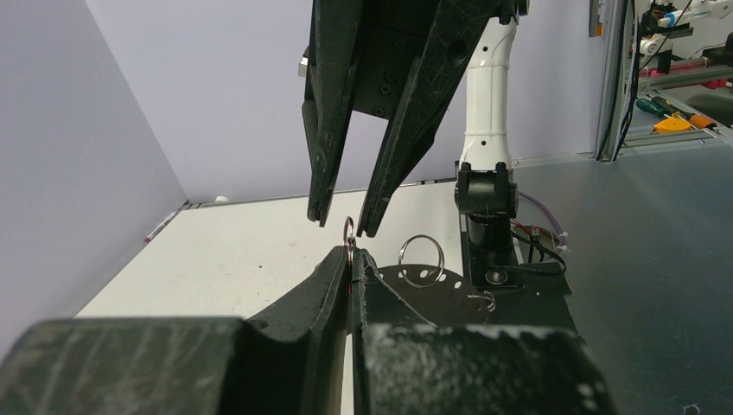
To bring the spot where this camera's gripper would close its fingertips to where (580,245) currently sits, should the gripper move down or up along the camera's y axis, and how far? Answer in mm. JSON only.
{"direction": "down", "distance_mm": 35}

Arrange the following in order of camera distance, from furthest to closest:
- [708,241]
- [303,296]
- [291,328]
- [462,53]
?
[708,241] > [462,53] > [303,296] > [291,328]

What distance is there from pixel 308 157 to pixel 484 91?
525 millimetres

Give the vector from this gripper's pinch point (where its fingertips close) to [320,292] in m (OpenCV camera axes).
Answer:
(-0.006, 0.004, -0.053)

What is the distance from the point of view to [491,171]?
49.7 centimetres

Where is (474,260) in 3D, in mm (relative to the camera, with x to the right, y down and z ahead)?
(170, 75, 575)

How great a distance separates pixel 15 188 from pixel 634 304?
97.7 cm

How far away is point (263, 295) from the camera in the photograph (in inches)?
24.74

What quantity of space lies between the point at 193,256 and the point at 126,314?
16.2 cm

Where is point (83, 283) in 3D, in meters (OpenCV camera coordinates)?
(-0.572, 0.145, 0.754)

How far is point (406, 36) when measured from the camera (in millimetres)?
163

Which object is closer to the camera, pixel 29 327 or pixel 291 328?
pixel 291 328

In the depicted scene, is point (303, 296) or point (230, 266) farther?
point (230, 266)

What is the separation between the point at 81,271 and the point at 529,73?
3.223 feet

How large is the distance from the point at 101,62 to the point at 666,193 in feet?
3.798

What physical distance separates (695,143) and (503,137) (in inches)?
21.21

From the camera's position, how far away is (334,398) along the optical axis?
99mm

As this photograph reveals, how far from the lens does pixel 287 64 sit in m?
0.803

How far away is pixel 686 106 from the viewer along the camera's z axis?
0.920 m

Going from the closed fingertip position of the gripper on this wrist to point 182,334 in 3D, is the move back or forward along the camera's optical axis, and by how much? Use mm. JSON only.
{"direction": "back", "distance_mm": 116}

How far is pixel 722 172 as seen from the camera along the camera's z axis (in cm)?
65.0

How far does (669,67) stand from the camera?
1.112m

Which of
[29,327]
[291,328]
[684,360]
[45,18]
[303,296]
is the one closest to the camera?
[291,328]

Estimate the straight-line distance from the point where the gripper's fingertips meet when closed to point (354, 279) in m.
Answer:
0.036

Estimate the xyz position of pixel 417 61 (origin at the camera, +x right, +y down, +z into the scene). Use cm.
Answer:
(2.1, -6.1, 15.0)

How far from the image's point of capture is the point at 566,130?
2.550 feet

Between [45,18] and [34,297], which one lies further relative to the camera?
[45,18]
